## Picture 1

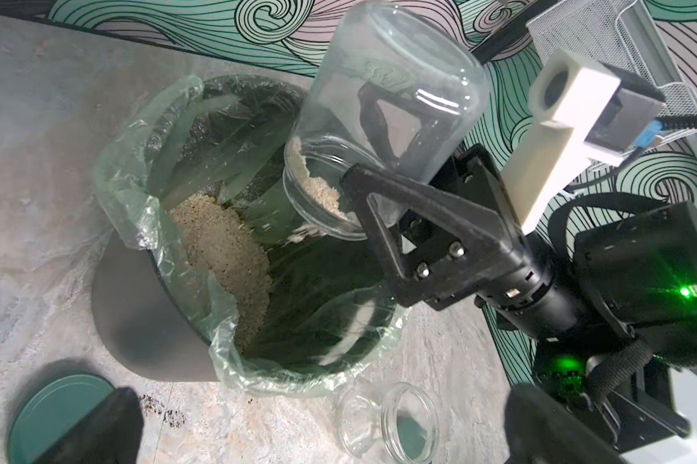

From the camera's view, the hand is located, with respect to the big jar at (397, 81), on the left.
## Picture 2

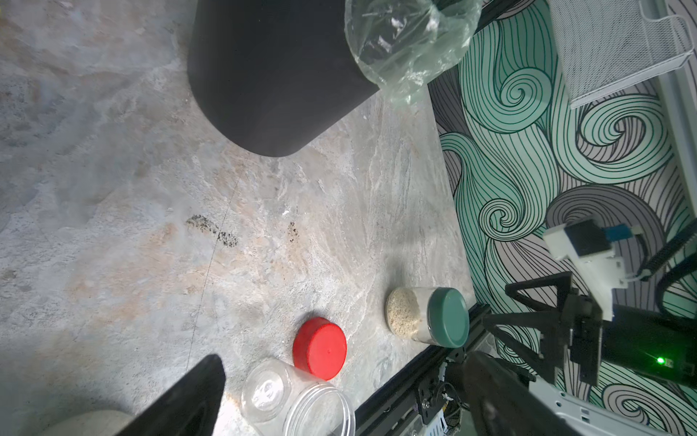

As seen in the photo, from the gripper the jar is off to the right.
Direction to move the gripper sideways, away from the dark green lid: left.
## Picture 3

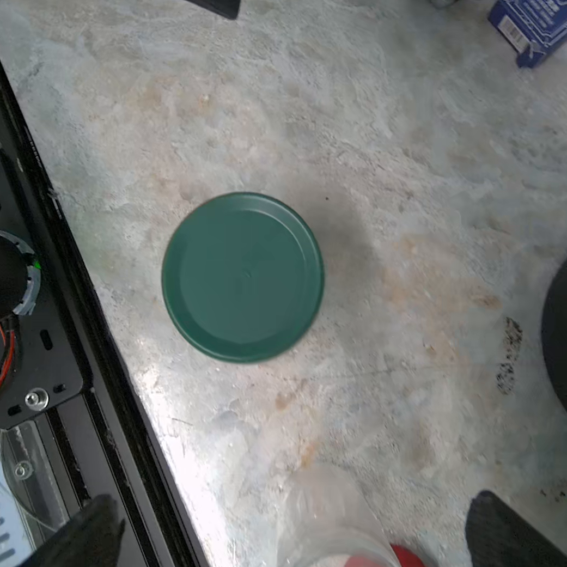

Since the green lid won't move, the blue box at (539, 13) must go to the left in the image to meet it.
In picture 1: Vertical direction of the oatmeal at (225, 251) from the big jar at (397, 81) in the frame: down
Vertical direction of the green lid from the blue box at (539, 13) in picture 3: down
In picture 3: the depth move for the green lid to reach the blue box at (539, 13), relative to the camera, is farther
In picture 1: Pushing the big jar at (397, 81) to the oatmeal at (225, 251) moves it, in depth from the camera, farther
